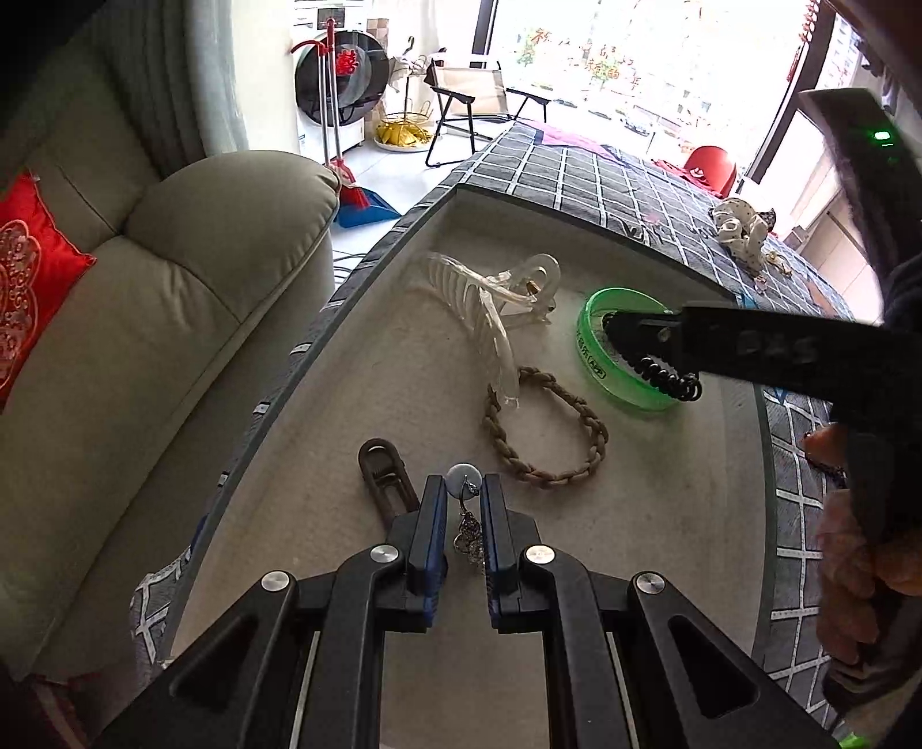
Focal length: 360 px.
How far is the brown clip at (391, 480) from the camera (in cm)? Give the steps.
Actual size ≈ 1.6 cm
Opposite edges: (368, 490), (407, 474)
Apparent size = √((407 − 368)² + (490 − 474)²) = 42 px
Depth = focal length × actual size ÷ apparent size = 360 × 1.6 ÷ 42 = 13.7 cm
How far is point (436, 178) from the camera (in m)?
1.399
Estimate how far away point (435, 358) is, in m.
0.167
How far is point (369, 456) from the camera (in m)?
0.133
